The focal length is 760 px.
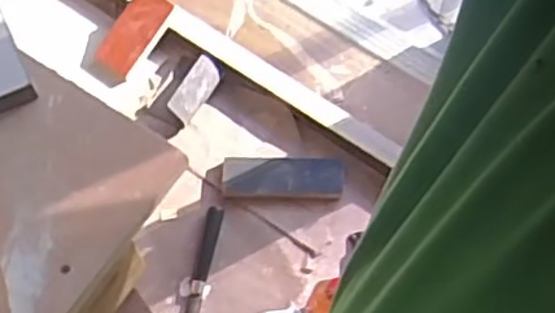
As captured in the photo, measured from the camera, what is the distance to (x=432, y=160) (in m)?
0.330

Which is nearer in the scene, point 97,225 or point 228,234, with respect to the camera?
point 97,225

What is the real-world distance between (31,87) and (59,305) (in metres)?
0.161

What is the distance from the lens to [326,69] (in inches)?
62.10

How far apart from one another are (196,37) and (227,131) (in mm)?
151

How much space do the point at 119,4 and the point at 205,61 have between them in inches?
7.24

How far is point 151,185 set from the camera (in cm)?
54.9

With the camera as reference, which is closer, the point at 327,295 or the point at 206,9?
the point at 327,295

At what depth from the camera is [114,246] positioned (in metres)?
0.535

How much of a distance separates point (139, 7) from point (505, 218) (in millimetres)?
953

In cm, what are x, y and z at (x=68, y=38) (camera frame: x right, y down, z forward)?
(-33.6, -18.9, 123.3)

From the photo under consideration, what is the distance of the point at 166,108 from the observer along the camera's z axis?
1.102 m

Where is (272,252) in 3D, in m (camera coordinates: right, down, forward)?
(-0.006, 0.136, 1.075)

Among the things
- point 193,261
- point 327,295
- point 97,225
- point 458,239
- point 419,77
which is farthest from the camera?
point 419,77

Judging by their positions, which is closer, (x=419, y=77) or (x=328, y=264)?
(x=328, y=264)

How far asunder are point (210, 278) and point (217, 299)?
31 millimetres

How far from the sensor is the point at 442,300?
298 millimetres

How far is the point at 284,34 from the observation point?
1599 mm

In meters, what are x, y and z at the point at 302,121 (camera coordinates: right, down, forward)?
(0.037, -0.052, 1.131)

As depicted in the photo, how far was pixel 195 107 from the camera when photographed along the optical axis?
1120mm

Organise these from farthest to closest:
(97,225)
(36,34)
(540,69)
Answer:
(36,34) > (97,225) > (540,69)

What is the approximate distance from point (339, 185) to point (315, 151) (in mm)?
60

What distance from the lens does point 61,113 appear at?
568mm
